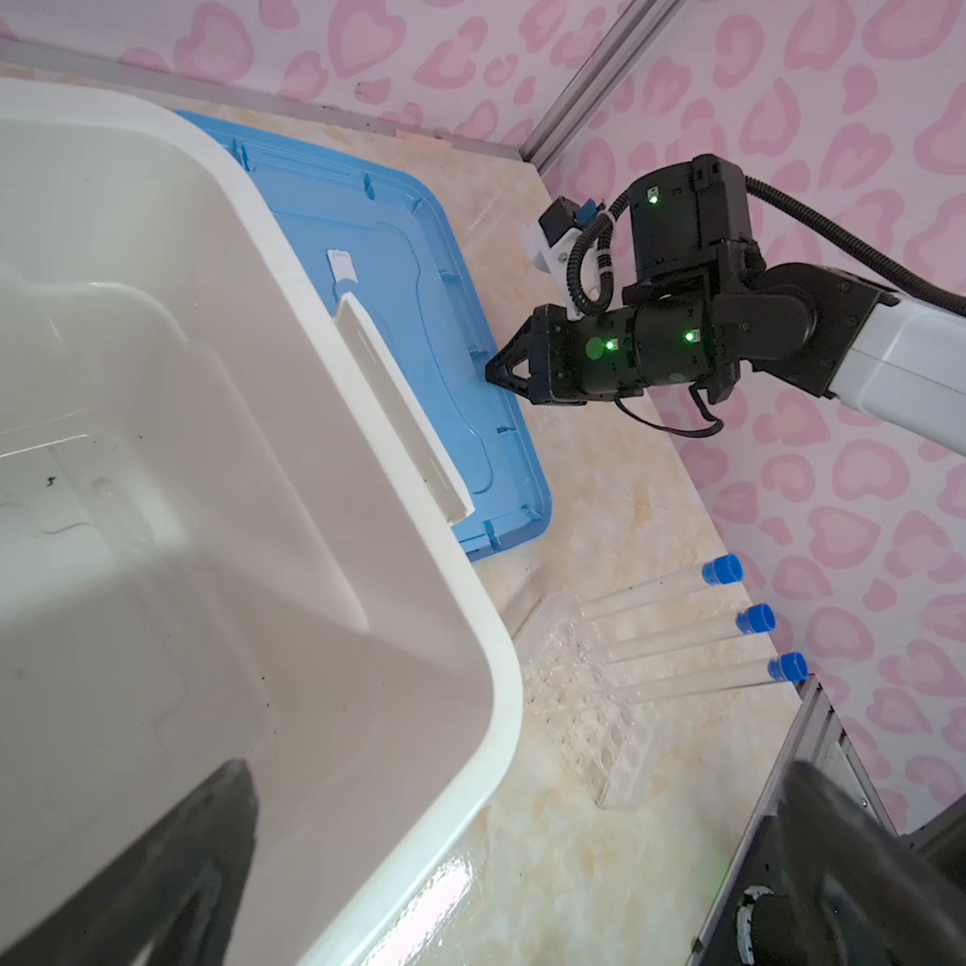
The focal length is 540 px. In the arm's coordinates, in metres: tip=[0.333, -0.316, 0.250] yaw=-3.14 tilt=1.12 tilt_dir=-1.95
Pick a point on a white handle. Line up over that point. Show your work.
White handle: pixel (432, 454)
Where the gripper would land: (196, 809)
Offset right in the picture ≈ 0.020 m
Offset up in the picture ≈ 0.110 m
Picture right, in the arm's axes = (cos(yaw), sin(yaw)) = (cos(-3.14), sin(-3.14)) = (-1.000, -0.002)
Picture up, in the arm's axes = (-sin(yaw), cos(yaw)) = (0.002, -1.000)
Move = offset right × picture right + offset up × picture up = 0.020 × (-1.000, -0.002) + 0.110 × (0.002, -1.000) = (-0.020, -0.110) m
New position = tip + move = (0.333, -0.316) + (-0.020, -0.110) = (0.313, -0.426) m
Distance to move = √((-0.020)² + (-0.110)²) = 0.112 m
Lined up to begin with (within 0.02 m)? 0.112 ≥ 0.02, so no
